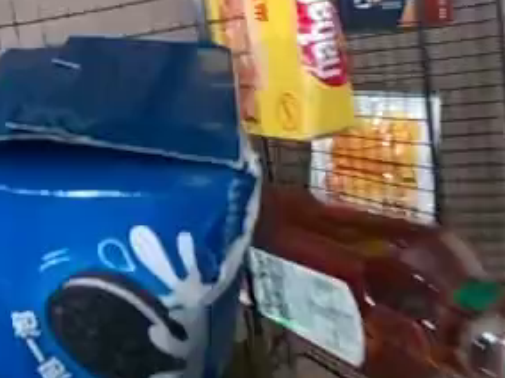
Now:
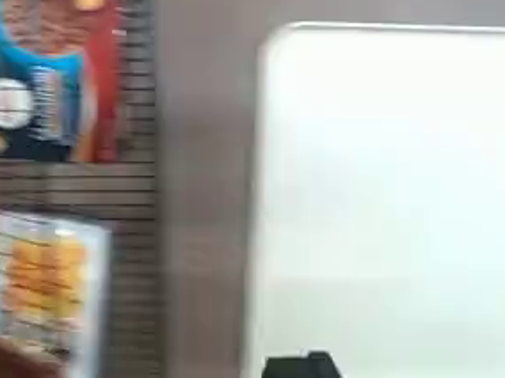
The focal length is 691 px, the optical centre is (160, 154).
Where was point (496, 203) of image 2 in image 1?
out of view
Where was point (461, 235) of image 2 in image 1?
out of view
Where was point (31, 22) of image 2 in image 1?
out of view
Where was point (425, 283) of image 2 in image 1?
out of view
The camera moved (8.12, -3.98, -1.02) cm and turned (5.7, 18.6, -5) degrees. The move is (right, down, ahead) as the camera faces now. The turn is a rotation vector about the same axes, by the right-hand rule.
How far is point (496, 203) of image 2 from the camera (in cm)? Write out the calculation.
Match in image 1: out of view, so can't triangulate
Depth ≈ 56.4 cm
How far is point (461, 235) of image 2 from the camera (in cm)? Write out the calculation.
Match in image 1: out of view, so can't triangulate
Depth ≈ 57.1 cm
